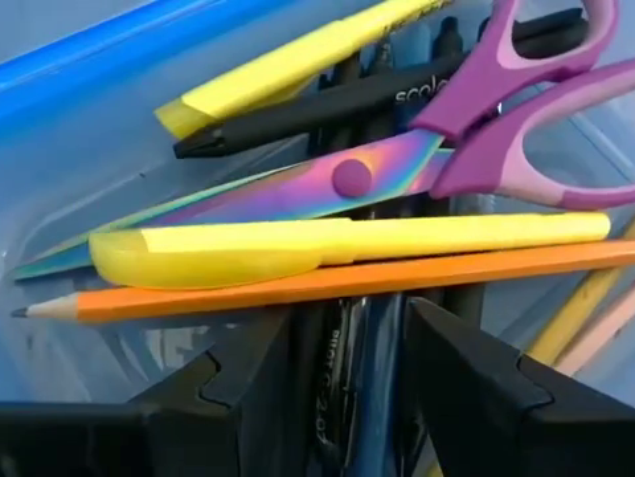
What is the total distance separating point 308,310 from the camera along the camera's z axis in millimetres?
101

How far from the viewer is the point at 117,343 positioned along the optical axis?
10.9 centimetres

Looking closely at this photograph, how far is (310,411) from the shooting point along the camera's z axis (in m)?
0.10

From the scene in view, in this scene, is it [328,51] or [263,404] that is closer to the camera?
[263,404]

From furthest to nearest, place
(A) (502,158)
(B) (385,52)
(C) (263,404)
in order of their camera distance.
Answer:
(B) (385,52) > (A) (502,158) > (C) (263,404)

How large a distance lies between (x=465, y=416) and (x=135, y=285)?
69 mm

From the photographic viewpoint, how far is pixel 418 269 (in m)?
0.10

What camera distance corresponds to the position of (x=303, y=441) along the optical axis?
101 millimetres

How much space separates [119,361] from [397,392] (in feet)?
0.23

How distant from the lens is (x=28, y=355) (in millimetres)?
107

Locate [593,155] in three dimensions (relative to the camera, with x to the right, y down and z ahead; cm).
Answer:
(9.1, -2.7, 14.6)

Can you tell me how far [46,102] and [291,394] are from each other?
0.348ft

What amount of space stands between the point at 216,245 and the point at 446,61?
0.08 m

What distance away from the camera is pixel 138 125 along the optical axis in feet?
0.41

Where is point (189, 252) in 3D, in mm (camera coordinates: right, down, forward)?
(-27, 3, 88)

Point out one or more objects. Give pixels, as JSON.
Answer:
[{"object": "orange pencil", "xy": [369, 281]}]

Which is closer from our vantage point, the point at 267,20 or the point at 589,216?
the point at 589,216

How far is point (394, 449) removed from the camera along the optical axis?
0.10 meters
